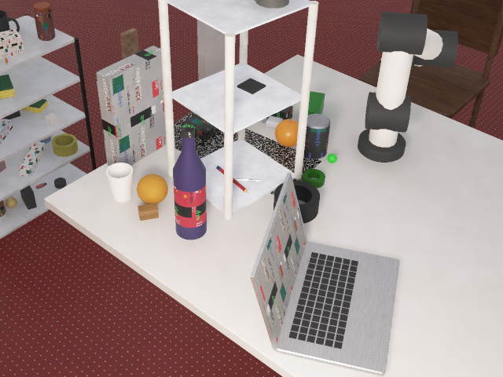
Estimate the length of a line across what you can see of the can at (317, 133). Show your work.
Actual size ≈ 12.7 cm
Edge pixels: (315, 159), (319, 113)
Apparent size = √((319 - 315)² + (159 - 113)²) = 46 px
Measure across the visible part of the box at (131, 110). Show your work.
Actual size ≈ 29.4 cm
Edge pixels: (128, 57), (135, 162)
Apparent size = √((135 - 128)² + (162 - 57)²) = 105 px
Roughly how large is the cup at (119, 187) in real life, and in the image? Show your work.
Actual size ≈ 10.1 cm
Edge pixels: (119, 162), (119, 202)
Apparent size = 202 - 162 = 40 px
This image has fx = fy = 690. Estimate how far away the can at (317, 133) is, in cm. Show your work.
Distance from the camera = focal length × actual size / apparent size = 690 × 12.7 / 46 = 190.5 cm
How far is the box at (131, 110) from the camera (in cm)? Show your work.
Distance from the camera = focal length × actual size / apparent size = 690 × 29.4 / 105 = 193.2 cm
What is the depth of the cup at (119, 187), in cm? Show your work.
Distance from the camera = focal length × actual size / apparent size = 690 × 10.1 / 40 = 174.2 cm
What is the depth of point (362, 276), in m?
1.584
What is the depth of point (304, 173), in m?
1.864
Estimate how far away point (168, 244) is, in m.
1.664
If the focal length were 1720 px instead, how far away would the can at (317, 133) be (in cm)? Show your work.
Distance from the camera = focal length × actual size / apparent size = 1720 × 12.7 / 46 = 474.9 cm
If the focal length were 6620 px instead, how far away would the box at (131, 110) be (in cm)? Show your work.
Distance from the camera = focal length × actual size / apparent size = 6620 × 29.4 / 105 = 1853.6 cm
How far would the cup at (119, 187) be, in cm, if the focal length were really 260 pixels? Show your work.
Distance from the camera = focal length × actual size / apparent size = 260 × 10.1 / 40 = 65.7 cm
